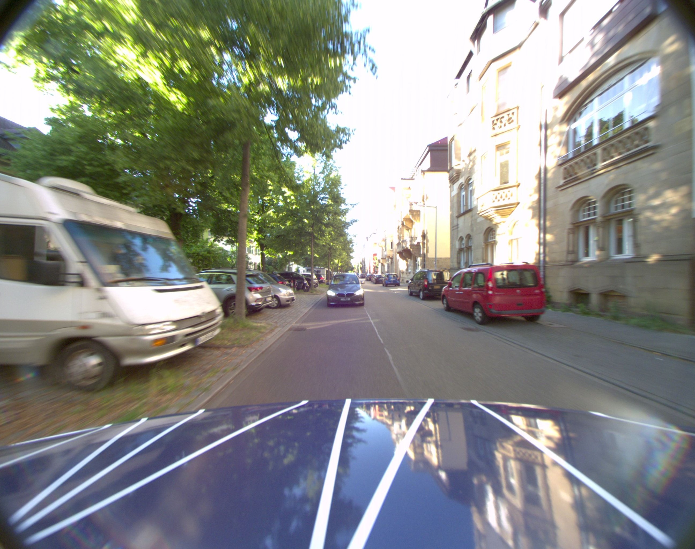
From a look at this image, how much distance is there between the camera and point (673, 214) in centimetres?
578

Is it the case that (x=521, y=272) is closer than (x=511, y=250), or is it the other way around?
(x=521, y=272)

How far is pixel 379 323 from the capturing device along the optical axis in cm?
824

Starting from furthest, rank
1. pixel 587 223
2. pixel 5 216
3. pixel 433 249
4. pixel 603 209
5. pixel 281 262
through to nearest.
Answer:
pixel 281 262
pixel 433 249
pixel 587 223
pixel 603 209
pixel 5 216

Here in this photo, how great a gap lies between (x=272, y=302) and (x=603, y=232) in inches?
437

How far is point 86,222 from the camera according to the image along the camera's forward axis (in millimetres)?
3184

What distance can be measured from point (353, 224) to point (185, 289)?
17.6 metres

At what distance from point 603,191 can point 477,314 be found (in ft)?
17.4

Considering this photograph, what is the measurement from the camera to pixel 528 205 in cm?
1019

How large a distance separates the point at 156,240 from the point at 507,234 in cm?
1323

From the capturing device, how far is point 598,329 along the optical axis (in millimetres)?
6755

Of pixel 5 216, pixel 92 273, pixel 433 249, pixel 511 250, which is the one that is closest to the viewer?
pixel 5 216

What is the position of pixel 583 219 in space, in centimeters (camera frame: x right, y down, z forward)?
(807, -198, 839)

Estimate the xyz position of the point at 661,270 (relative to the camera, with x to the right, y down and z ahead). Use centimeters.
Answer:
(761, -16, 595)

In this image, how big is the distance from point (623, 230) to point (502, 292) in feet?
14.1

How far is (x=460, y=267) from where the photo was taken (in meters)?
16.8

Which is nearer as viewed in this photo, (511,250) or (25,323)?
(25,323)

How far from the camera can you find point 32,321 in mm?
2753

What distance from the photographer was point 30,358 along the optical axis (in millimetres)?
2745

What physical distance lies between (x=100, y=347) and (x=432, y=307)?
1159 centimetres

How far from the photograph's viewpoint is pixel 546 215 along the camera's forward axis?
9508 millimetres

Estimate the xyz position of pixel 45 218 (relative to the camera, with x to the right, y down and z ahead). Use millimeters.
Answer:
(-3510, -680, 2820)

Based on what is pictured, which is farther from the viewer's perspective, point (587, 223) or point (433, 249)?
point (433, 249)
